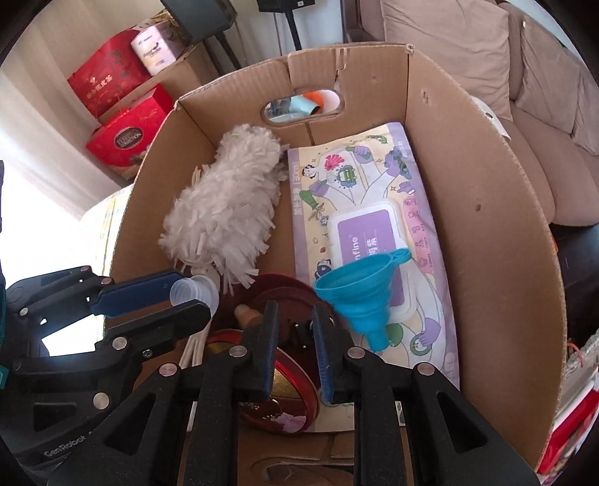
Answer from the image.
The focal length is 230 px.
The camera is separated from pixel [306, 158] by 26.5 centimetres.
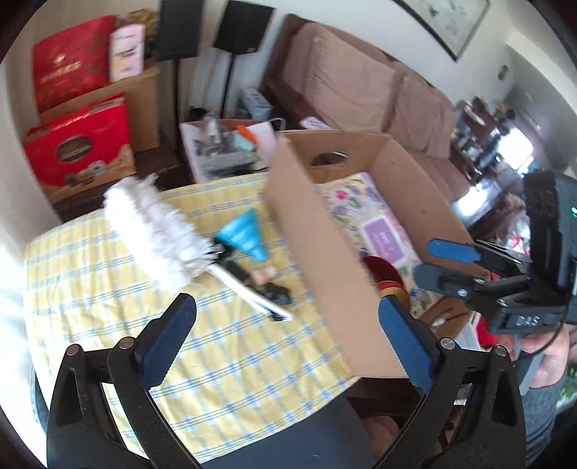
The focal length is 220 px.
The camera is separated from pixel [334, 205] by 41.0 centimetres.
